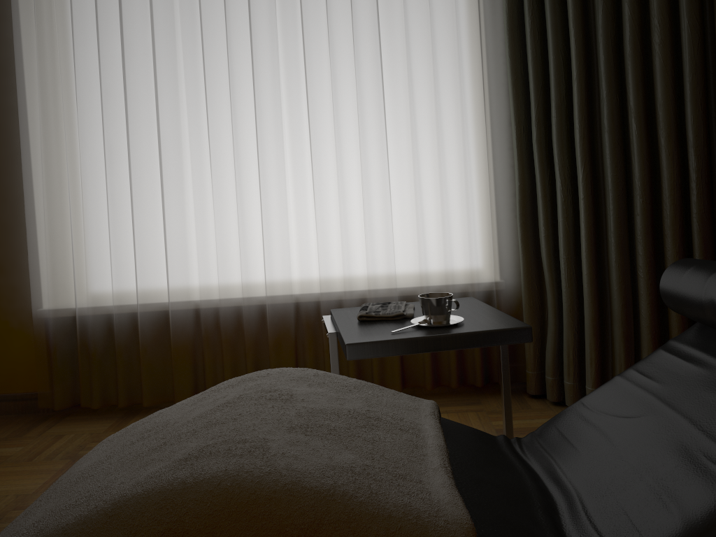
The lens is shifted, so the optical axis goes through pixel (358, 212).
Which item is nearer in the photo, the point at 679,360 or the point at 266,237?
the point at 679,360

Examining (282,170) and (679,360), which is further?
(282,170)

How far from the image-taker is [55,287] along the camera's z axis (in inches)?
107

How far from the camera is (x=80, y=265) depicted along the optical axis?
272 cm

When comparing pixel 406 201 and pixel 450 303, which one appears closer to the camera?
pixel 450 303

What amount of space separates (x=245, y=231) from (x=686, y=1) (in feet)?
6.14

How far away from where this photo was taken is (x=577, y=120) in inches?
90.9

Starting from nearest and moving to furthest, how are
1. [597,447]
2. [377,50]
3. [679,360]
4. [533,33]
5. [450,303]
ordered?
[597,447] → [679,360] → [450,303] → [533,33] → [377,50]

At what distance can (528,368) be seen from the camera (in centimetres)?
258

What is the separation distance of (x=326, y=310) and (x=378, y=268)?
291 mm

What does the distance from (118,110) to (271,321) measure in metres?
1.14

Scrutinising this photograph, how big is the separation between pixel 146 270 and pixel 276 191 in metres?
0.67

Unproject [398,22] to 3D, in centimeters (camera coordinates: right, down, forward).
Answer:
(17, -82, 266)

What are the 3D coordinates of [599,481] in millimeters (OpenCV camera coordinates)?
(429, 477, 1097)

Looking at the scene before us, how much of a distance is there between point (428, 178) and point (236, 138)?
849mm

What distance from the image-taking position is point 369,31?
2658 mm

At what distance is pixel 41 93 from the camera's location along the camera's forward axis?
2.69 metres

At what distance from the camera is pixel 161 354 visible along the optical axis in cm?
274

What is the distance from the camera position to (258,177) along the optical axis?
2703 mm

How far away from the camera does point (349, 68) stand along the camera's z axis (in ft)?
8.80

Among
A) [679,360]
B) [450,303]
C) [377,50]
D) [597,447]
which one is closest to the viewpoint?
[597,447]

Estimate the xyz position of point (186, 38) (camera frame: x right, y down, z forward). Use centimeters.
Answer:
(-74, -76, 267)

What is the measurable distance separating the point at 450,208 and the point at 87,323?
1.66m
